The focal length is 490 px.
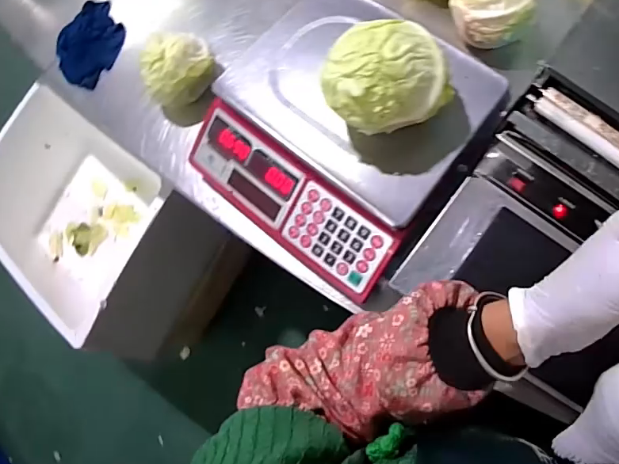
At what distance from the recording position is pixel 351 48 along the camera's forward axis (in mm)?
426

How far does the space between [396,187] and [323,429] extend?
27.7 cm

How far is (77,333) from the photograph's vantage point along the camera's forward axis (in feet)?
2.775

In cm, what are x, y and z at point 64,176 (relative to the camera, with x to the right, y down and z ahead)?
(-78.7, -13.9, 138.3)

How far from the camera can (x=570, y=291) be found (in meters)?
0.235

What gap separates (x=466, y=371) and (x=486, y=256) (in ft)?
0.606

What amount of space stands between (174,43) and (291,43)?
0.180 metres

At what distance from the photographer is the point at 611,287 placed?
0.219 meters

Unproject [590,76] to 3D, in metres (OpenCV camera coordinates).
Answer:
(0.283, -0.158, 0.416)

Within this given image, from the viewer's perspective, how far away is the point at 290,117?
54.4 cm

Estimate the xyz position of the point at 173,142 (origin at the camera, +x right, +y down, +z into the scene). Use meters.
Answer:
(-0.207, -0.124, 0.697)

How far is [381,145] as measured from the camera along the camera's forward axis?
1.661 ft

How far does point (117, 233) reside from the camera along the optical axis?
1.202 m

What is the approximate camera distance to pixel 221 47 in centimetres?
70.9

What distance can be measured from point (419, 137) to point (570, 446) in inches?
13.55

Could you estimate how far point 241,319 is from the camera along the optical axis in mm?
1422
